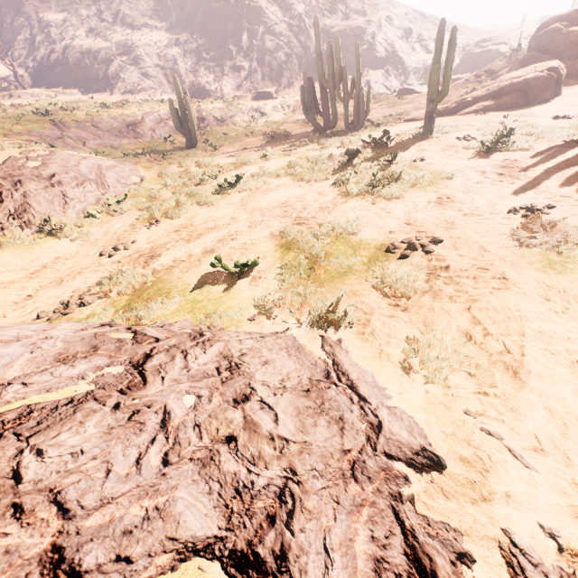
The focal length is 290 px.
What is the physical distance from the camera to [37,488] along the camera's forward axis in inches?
34.5

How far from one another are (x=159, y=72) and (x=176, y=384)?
5579 cm

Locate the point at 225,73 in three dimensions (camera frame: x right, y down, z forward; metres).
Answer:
(-9.41, -31.84, 42.72)

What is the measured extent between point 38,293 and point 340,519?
644 centimetres

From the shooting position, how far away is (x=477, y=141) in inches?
385

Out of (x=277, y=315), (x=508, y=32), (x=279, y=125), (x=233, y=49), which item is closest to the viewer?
(x=277, y=315)

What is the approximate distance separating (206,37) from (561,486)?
62270mm

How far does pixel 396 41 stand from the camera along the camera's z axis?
41000mm

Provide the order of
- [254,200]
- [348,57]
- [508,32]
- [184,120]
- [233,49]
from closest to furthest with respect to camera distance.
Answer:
[254,200]
[184,120]
[348,57]
[233,49]
[508,32]

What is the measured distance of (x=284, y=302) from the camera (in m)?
3.66

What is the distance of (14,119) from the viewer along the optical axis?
20562mm

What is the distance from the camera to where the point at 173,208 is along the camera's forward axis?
352 inches

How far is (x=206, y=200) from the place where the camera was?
8.76m

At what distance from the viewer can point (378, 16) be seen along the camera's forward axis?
43.9m

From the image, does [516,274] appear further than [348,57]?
No

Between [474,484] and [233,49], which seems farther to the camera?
[233,49]

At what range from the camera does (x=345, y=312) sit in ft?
10.6

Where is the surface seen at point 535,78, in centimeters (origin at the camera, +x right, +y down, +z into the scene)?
(1134, -972, 1332)

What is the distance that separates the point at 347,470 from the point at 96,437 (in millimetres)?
1064

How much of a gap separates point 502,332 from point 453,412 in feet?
4.37

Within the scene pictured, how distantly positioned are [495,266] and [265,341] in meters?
3.29

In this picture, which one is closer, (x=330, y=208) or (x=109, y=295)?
(x=109, y=295)

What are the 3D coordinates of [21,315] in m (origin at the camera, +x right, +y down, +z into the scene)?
(-4.34, 0.43, 4.68)
